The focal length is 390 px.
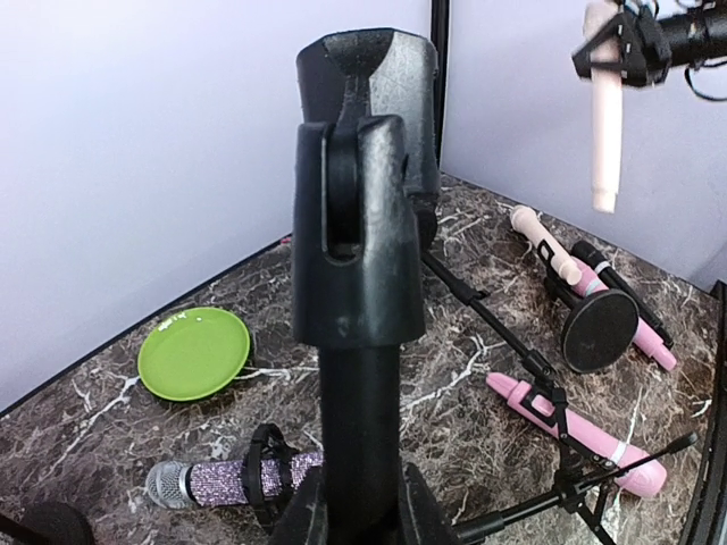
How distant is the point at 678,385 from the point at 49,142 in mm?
854

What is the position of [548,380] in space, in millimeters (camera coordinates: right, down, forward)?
(212, 116, 379)

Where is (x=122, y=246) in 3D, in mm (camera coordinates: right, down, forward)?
(-320, -38, 472)

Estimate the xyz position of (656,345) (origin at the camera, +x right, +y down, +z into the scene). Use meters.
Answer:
(0.408, 0.096, 0.411)

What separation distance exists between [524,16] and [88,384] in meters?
0.97

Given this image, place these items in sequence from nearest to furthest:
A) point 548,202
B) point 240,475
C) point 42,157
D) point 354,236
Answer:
point 354,236 < point 240,475 < point 42,157 < point 548,202

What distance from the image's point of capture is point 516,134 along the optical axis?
75.7 cm

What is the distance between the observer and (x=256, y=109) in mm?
539

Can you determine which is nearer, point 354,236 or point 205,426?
point 354,236

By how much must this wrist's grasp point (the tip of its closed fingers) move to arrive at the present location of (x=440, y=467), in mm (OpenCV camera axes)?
(84, 139, 259)

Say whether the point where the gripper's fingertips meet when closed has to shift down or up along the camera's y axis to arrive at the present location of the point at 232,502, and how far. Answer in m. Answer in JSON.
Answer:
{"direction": "down", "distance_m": 0.145}

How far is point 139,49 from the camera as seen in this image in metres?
0.37

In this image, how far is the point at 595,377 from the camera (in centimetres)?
41.6

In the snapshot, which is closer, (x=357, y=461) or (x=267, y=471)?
(x=357, y=461)

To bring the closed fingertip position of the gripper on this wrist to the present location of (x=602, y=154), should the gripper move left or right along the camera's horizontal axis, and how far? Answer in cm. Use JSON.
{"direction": "right", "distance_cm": 25.4}

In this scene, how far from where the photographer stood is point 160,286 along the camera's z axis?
54.5 centimetres

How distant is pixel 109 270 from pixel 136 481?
0.29 m

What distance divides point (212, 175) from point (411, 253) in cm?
53.8

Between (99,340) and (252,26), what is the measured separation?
0.51 metres

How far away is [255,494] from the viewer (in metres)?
0.26

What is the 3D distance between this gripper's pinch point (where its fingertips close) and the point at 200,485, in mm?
274

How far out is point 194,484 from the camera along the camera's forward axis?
291 millimetres

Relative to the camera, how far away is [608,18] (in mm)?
278

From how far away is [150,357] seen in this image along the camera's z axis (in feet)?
1.46

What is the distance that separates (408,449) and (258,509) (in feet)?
0.56

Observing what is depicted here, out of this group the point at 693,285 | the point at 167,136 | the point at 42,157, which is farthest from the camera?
the point at 693,285

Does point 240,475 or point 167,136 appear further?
point 167,136
